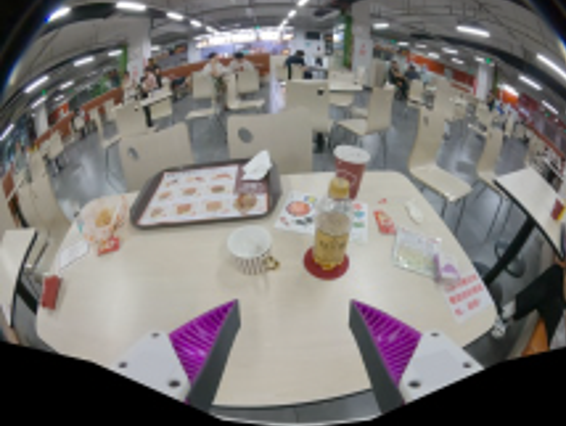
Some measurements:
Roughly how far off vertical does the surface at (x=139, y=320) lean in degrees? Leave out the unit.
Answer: 90
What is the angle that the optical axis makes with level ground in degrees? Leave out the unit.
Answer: 40
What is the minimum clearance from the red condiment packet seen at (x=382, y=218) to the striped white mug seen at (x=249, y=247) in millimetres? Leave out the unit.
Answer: 257
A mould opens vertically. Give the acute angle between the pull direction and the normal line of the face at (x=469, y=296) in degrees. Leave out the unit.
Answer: 1
